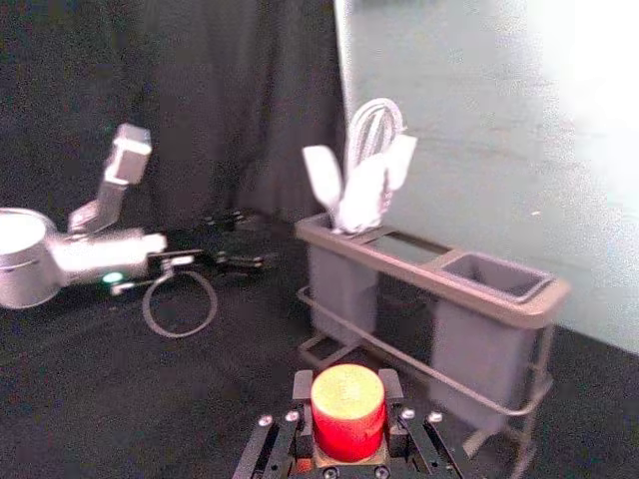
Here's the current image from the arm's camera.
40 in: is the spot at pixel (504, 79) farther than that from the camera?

no

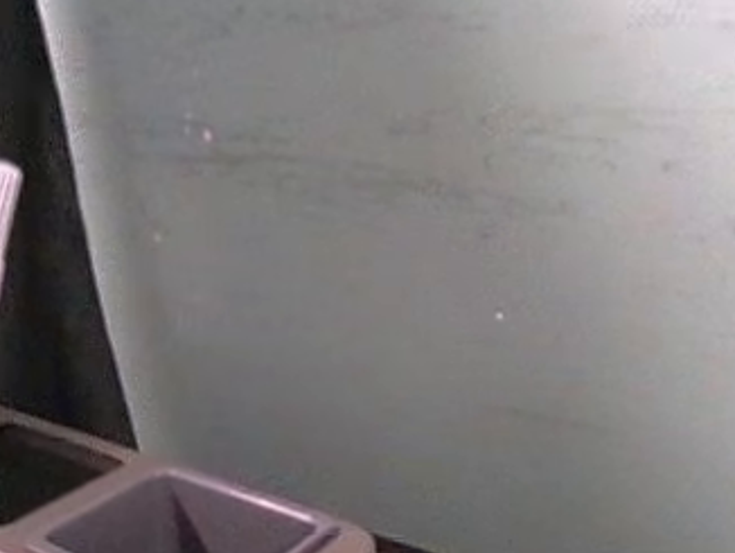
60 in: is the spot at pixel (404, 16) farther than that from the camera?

no

